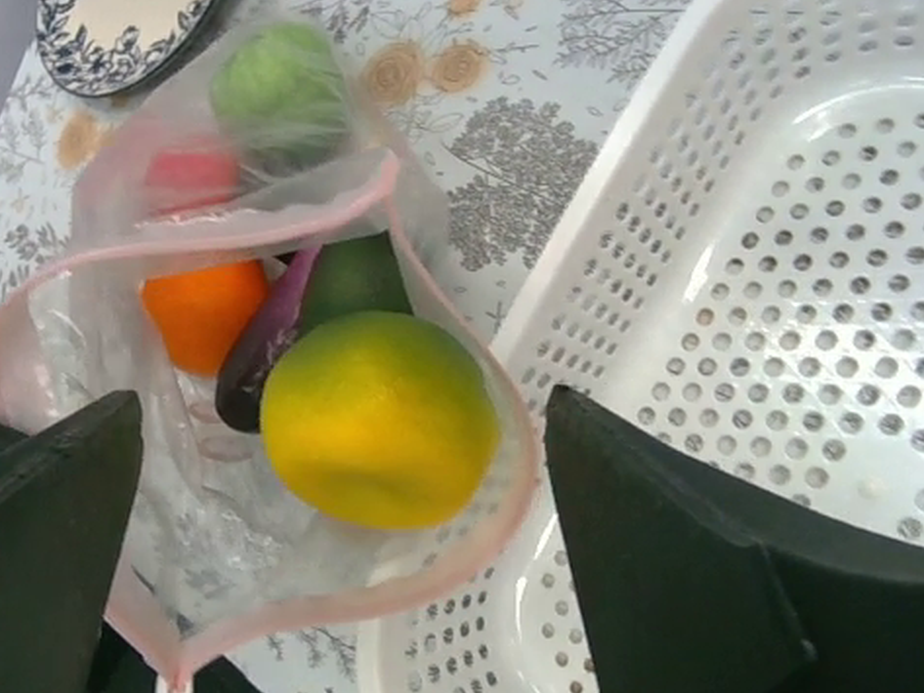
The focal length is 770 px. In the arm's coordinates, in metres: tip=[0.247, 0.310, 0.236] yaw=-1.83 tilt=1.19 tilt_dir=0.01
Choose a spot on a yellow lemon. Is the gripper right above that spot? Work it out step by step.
Yellow lemon: at (378, 424)
Going straight down, the gripper lands at: (525, 440)
Offset right in the image ≈ -0.029 m
Offset up in the image ≈ 0.004 m
Image right, in the arm's axes = (cos(yaw), sin(yaw)) = (cos(-1.83), sin(-1.83)) = (-0.256, -0.967)
Image up, in the arm's axes = (-sin(yaw), cos(yaw)) = (0.967, -0.256)
Move = offset right · image right + offset up · image up = -0.029 · (-0.256, -0.967) + 0.004 · (0.967, -0.256) = (0.011, 0.027) m
New position = tip + move = (0.247, 0.310) + (0.011, 0.027) = (0.258, 0.337) m
Length of the move = √(0.011² + 0.027²) = 0.029 m
Lined up (within 0.02 m)? 0.029 ≥ 0.02, so no
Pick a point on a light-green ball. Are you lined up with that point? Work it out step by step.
Light-green ball: at (278, 92)
Going straight down, the gripper lands at: (525, 440)
Offset right in the image ≈ -0.142 m
Offset up in the image ≈ 0.183 m
Image right, in the arm's axes = (cos(yaw), sin(yaw)) = (cos(-1.83), sin(-1.83)) = (-0.256, -0.967)
Image up, in the arm's axes = (-sin(yaw), cos(yaw)) = (0.967, -0.256)
Move = offset right · image right + offset up · image up = -0.142 · (-0.256, -0.967) + 0.183 · (0.967, -0.256) = (0.213, 0.090) m
New position = tip + move = (0.247, 0.310) + (0.213, 0.090) = (0.460, 0.400) m
Length of the move = √(0.213² + 0.090²) = 0.231 m
Lined up (within 0.02 m)? 0.231 ≥ 0.02, so no
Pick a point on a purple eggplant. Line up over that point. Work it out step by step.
Purple eggplant: at (268, 332)
Going straight down, the gripper lands at: (525, 440)
Offset right in the image ≈ -0.154 m
Offset up in the image ≈ 0.063 m
Image right, in the arm's axes = (cos(yaw), sin(yaw)) = (cos(-1.83), sin(-1.83)) = (-0.256, -0.967)
Image up, in the arm's axes = (-sin(yaw), cos(yaw)) = (0.967, -0.256)
Move = offset right · image right + offset up · image up = -0.154 · (-0.256, -0.967) + 0.063 · (0.967, -0.256) = (0.100, 0.133) m
New position = tip + move = (0.247, 0.310) + (0.100, 0.133) = (0.347, 0.443) m
Length of the move = √(0.100² + 0.133²) = 0.166 m
Lined up before the move (within 0.02 m)? 0.166 ≥ 0.02, so no
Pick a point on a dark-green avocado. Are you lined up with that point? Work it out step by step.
Dark-green avocado: at (356, 274)
Going straight down, the gripper lands at: (525, 440)
Offset right in the image ≈ -0.092 m
Offset up in the image ≈ 0.079 m
Image right, in the arm's axes = (cos(yaw), sin(yaw)) = (cos(-1.83), sin(-1.83)) = (-0.256, -0.967)
Image up, in the arm's axes = (-sin(yaw), cos(yaw)) = (0.967, -0.256)
Move = offset right · image right + offset up · image up = -0.092 · (-0.256, -0.967) + 0.079 · (0.967, -0.256) = (0.100, 0.069) m
New position = tip + move = (0.247, 0.310) + (0.100, 0.069) = (0.347, 0.379) m
Length of the move = √(0.100² + 0.069²) = 0.121 m
Lined up (within 0.02 m)? 0.121 ≥ 0.02, so no
